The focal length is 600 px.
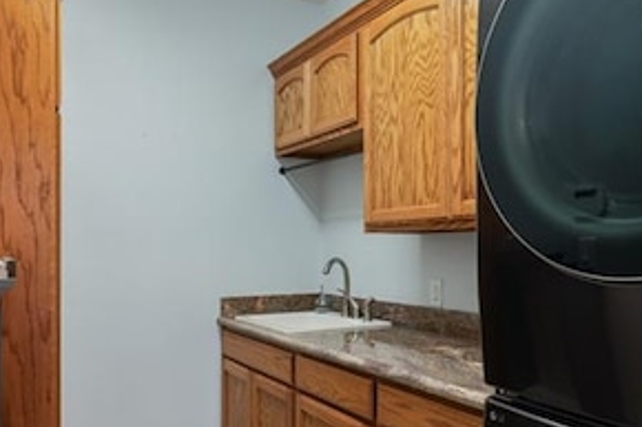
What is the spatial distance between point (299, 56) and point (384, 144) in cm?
86

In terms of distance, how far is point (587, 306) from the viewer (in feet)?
2.58

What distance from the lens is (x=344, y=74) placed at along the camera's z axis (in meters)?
2.56

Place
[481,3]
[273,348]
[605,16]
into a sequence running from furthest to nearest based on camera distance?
[273,348] > [481,3] > [605,16]

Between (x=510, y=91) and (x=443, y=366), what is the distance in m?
0.94

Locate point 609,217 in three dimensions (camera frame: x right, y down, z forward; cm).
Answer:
(38, 1, 78)

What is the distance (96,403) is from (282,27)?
2125 mm

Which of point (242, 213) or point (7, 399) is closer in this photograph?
point (7, 399)

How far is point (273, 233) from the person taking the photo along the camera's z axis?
125 inches

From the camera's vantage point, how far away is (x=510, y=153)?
952mm

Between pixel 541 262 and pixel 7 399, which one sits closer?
pixel 541 262

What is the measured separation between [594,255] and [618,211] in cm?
7

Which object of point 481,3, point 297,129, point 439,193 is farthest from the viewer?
point 297,129

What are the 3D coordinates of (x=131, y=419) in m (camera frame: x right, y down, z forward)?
(-0.88, 0.97, 2.77)

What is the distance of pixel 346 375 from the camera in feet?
6.17

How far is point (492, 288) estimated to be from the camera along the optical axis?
0.95m

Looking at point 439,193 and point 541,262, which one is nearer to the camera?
point 541,262

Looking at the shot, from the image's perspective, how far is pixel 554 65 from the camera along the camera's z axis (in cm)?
88

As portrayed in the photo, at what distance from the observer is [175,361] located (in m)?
2.89

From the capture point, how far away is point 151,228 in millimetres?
2893

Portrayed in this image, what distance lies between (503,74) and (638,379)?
513mm

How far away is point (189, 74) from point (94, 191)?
747 millimetres

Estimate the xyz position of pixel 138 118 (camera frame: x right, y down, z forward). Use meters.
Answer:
(-0.86, -0.44, 2.89)
